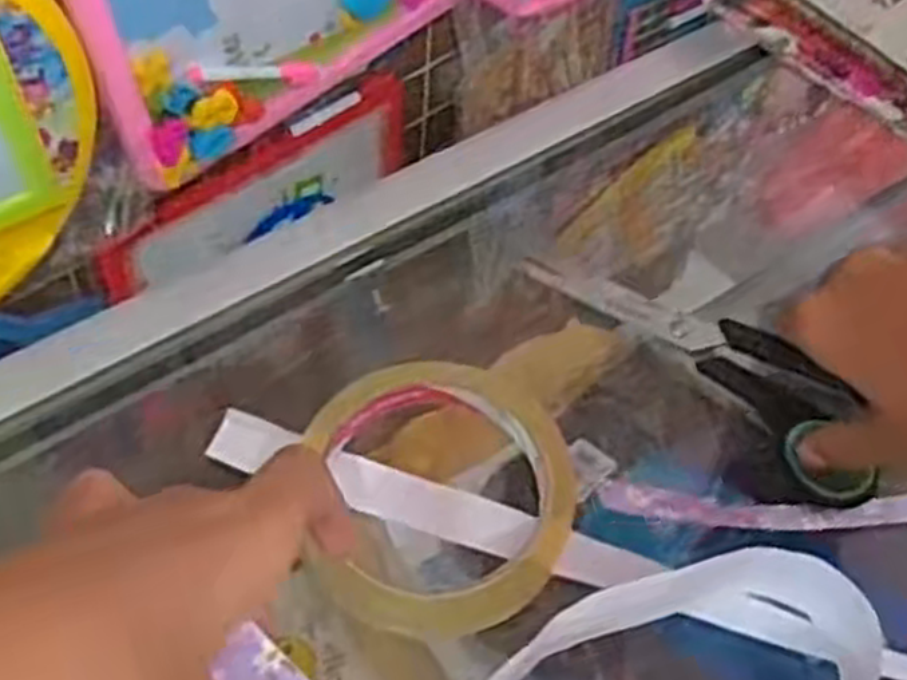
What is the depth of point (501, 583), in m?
0.341
